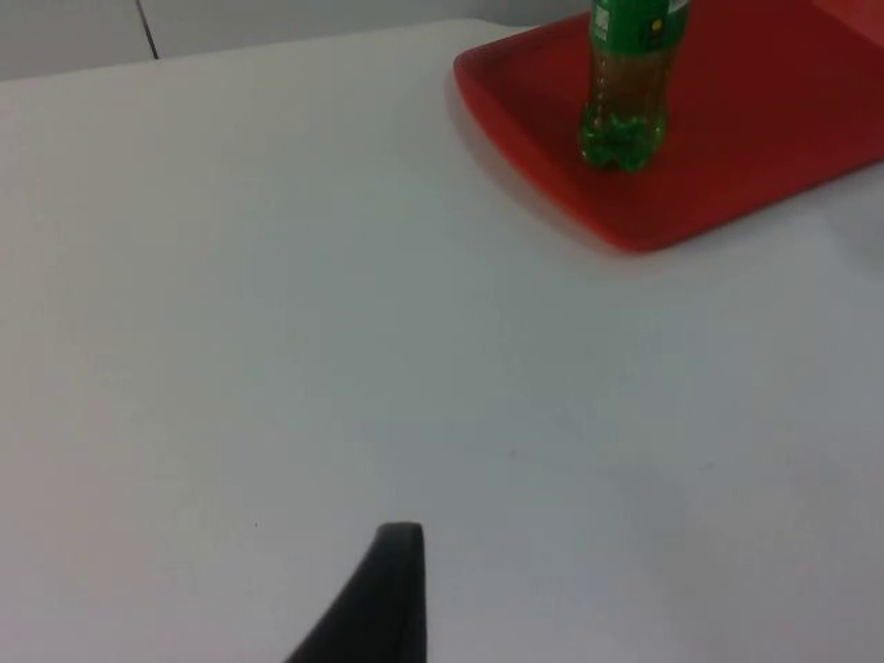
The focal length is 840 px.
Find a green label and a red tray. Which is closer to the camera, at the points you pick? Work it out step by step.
Green label: at (627, 26), depth: about 51.9 cm
Red tray: at (778, 86), depth: about 67.1 cm
Compare the depths: 51.9 < 67.1
Closer to the camera: green label
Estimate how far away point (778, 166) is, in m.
0.609
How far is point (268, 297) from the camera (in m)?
0.546
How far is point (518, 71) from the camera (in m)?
0.689
